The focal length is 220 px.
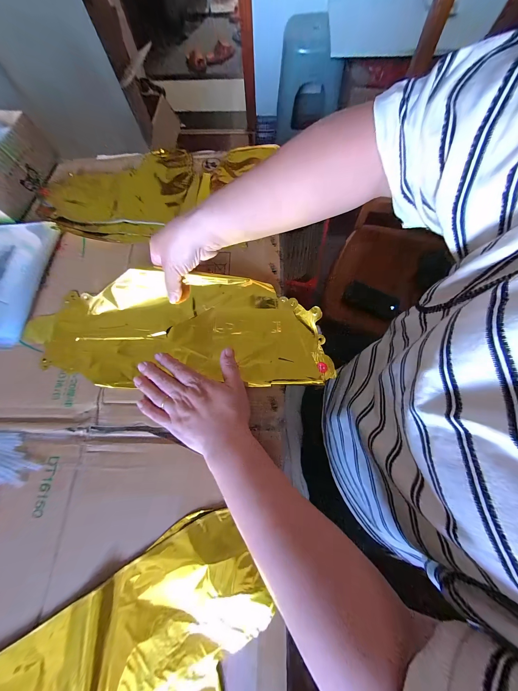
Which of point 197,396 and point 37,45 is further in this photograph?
point 37,45

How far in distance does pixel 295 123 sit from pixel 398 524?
2.163 metres

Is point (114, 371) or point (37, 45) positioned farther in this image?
point (37, 45)

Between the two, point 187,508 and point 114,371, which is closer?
point 187,508

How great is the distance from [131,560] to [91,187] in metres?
0.568

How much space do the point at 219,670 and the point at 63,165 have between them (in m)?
0.754

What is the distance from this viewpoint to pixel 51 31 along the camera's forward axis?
422mm

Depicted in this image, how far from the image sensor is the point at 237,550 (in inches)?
9.08

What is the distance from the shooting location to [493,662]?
0.394ft

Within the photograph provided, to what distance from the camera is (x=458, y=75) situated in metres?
0.157

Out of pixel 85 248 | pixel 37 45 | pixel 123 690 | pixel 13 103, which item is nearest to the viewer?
pixel 123 690

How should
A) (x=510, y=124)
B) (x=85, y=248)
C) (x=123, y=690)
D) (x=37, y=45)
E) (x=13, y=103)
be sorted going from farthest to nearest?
(x=13, y=103) > (x=37, y=45) > (x=85, y=248) > (x=123, y=690) > (x=510, y=124)

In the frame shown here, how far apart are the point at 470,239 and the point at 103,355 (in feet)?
1.449

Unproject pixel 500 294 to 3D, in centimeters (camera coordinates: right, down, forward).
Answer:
(17.2, -3.7, 15.7)

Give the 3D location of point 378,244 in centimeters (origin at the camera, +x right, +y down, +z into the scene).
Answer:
(30.4, -25.6, 55.8)

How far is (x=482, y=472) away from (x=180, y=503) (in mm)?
279

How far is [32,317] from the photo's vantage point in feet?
1.104

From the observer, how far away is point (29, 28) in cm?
41.1

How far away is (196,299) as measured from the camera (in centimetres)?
31.9

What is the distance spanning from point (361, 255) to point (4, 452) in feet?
2.497

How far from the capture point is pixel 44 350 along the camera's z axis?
1.046 feet

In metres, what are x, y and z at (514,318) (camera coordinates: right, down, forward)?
(0.164, -0.017, 0.142)

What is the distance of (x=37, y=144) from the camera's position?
15.51 inches
